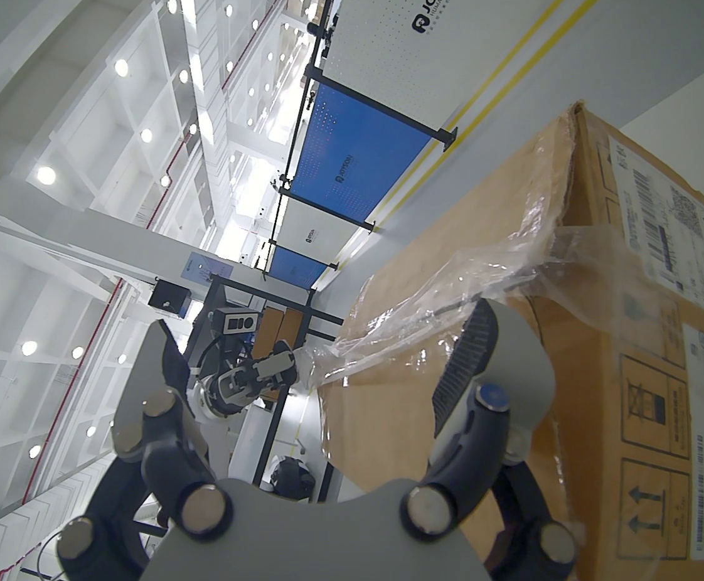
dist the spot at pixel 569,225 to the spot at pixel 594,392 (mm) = 67
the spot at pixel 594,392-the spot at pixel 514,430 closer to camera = spot at pixel 514,430
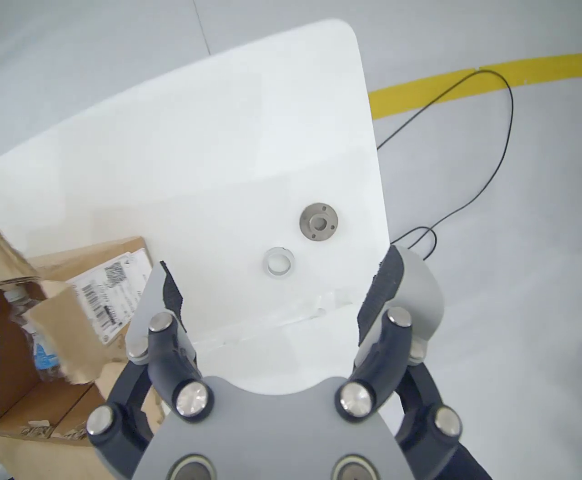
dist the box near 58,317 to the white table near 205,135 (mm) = 254
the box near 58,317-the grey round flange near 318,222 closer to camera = box
